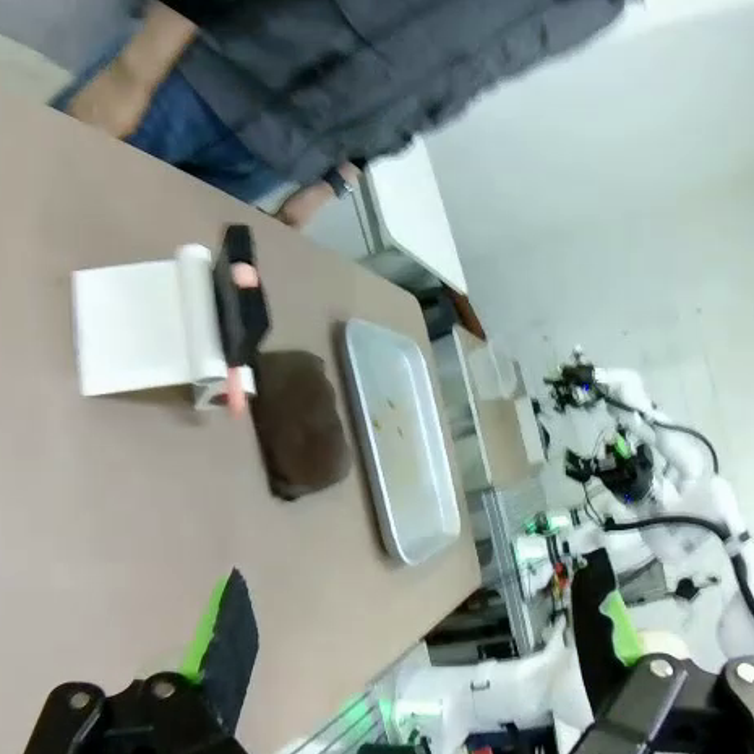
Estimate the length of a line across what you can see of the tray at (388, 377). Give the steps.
Actual size ≈ 36.7 cm
Edges: (374, 324), (429, 556)
Size in pixels = sqrt((429 - 374)^2 + (556 - 324)^2) = 238 px
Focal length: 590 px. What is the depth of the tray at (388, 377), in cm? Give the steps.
Depth = focal length * actual size / size in pixels = 590 * 36.7 / 238 = 91.0 cm
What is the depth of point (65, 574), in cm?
35.2
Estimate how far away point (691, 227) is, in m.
3.37
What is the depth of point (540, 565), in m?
2.03
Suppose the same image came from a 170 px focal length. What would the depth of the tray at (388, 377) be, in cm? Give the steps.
Depth = focal length * actual size / size in pixels = 170 * 36.7 / 238 = 26.2 cm
